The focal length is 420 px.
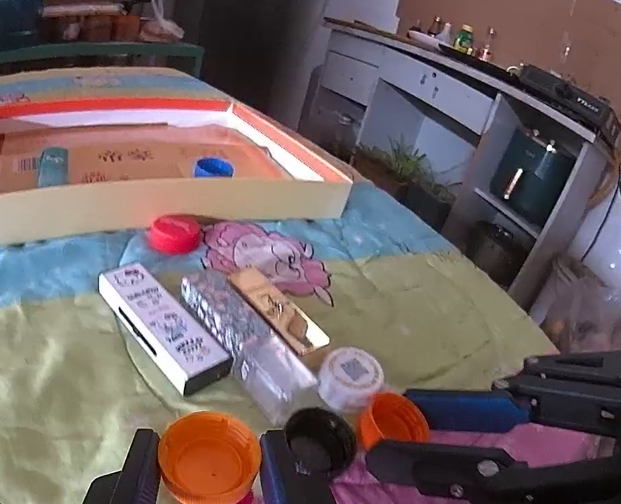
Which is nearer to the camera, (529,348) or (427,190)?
(529,348)

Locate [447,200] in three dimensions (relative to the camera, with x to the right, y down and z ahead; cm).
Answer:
(49.7, -19.8, 144.4)

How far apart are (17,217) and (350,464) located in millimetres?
212

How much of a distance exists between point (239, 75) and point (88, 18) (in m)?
1.415

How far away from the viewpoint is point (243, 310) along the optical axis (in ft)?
0.599

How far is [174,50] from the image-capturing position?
126.2 cm

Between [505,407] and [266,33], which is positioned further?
[266,33]

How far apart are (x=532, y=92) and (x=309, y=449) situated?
4.243 ft

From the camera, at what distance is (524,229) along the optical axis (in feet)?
4.239

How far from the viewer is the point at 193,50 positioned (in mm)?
1300

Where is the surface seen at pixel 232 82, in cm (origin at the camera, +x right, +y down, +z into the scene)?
(-43.0, -107.9, 243.9)

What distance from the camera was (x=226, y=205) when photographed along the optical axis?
0.274m

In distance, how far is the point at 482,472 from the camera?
0.113 meters

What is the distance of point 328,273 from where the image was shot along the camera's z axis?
268 mm

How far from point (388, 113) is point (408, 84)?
23.8 cm

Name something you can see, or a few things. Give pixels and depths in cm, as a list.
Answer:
- orange cap (208, 470): 10.6 cm
- white counter (444, 73): 130.1 cm

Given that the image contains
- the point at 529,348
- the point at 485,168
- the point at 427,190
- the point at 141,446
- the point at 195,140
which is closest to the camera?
the point at 141,446

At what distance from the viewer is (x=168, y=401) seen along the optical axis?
150mm
